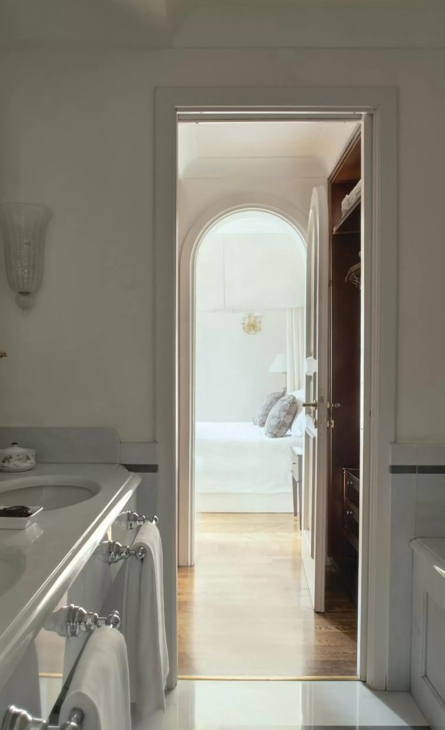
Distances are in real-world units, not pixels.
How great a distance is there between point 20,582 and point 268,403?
17.6 ft

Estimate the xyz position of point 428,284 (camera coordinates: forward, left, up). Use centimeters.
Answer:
(220, -77, 30)

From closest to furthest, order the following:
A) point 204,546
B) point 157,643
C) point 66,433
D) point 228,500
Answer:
point 157,643, point 66,433, point 204,546, point 228,500

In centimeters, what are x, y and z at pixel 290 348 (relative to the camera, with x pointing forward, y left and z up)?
(671, -78, 18)

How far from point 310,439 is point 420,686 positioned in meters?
1.38

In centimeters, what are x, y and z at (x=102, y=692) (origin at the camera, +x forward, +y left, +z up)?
(87, 18, -50)

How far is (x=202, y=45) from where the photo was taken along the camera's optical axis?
7.10 feet

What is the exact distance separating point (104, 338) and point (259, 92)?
1076 mm

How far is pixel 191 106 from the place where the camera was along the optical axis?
7.11 feet

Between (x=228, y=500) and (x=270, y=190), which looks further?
(x=228, y=500)

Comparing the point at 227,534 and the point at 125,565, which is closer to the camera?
the point at 125,565

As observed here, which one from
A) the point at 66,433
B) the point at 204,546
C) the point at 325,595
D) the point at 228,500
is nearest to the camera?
the point at 66,433

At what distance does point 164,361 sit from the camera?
7.10 ft

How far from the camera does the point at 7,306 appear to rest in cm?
216

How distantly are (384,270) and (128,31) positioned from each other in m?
1.25

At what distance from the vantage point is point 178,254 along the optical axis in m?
2.87

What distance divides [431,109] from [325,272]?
93cm

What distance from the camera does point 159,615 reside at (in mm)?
1592

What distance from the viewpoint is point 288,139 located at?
10.7 feet

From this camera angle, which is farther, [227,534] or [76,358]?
[227,534]

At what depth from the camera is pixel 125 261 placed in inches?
85.7

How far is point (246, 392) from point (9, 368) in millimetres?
5018

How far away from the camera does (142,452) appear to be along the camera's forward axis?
216 cm
